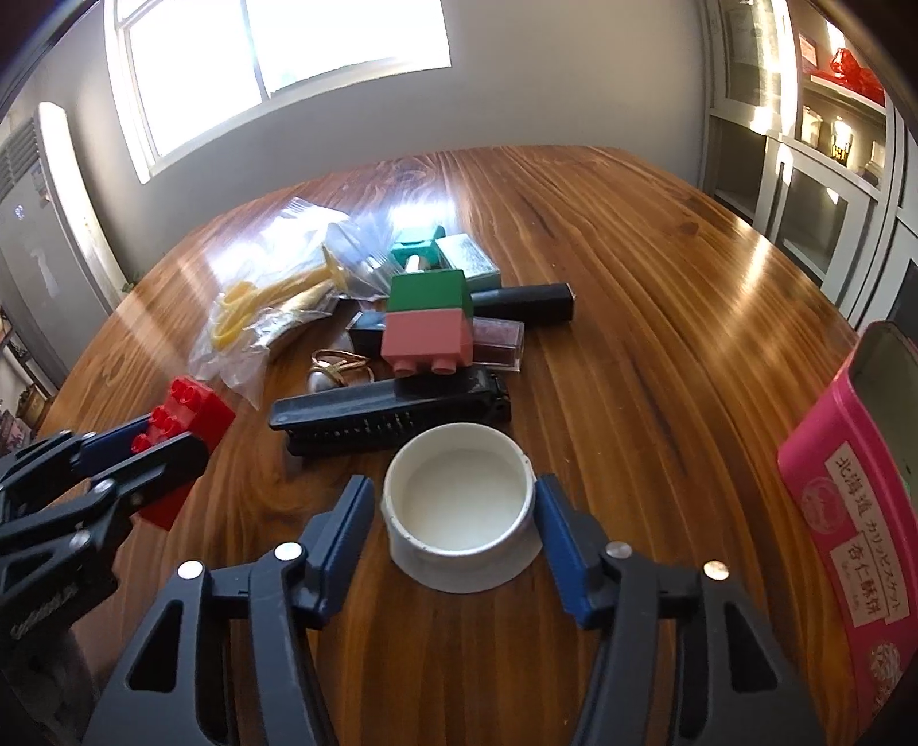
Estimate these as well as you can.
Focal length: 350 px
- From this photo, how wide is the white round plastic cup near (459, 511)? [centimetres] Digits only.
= 4.9
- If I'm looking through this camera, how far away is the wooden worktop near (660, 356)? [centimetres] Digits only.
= 16.8
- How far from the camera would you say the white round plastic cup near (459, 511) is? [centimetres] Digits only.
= 11.5
